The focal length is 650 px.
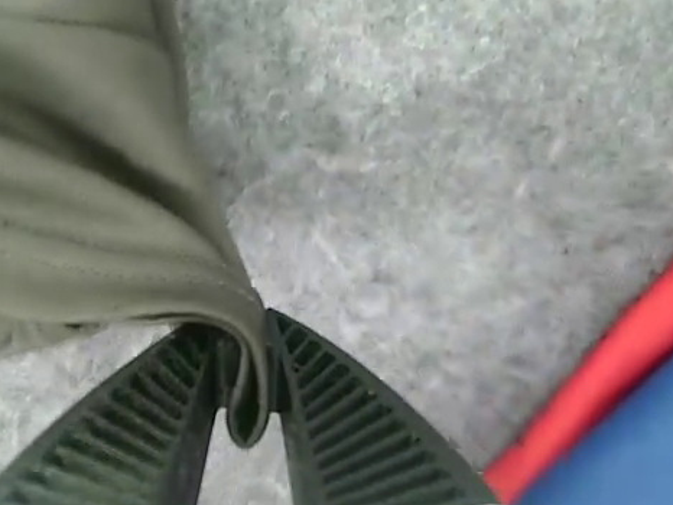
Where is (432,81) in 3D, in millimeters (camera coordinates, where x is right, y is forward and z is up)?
(26, 176, 46)

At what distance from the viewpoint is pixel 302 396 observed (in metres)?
0.107

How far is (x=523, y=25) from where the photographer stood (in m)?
0.172

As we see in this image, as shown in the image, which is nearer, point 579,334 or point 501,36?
point 501,36

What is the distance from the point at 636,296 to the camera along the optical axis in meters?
0.209

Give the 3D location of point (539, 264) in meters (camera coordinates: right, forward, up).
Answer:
(0.062, 0.202, -0.004)

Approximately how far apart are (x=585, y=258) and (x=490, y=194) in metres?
0.038

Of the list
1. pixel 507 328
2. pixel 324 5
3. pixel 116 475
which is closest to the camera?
pixel 116 475

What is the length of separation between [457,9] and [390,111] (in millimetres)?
31

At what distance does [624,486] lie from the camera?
0.191 metres

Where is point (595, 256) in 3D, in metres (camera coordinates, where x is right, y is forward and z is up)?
(0.078, 0.202, -0.001)

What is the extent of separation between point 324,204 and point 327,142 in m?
0.019

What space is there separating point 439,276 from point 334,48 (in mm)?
76

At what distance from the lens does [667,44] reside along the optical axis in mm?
177

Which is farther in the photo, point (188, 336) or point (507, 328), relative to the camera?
point (507, 328)

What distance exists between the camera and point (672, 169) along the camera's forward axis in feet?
0.630

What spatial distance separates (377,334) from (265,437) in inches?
2.12

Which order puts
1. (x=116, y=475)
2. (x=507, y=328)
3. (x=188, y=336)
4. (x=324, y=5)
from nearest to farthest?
(x=116, y=475), (x=188, y=336), (x=324, y=5), (x=507, y=328)

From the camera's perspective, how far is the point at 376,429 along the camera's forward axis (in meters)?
0.099

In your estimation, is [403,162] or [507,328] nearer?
[403,162]

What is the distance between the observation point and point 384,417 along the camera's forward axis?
0.332 ft

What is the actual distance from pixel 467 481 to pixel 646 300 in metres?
0.140

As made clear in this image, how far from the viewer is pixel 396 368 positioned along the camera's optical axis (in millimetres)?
214
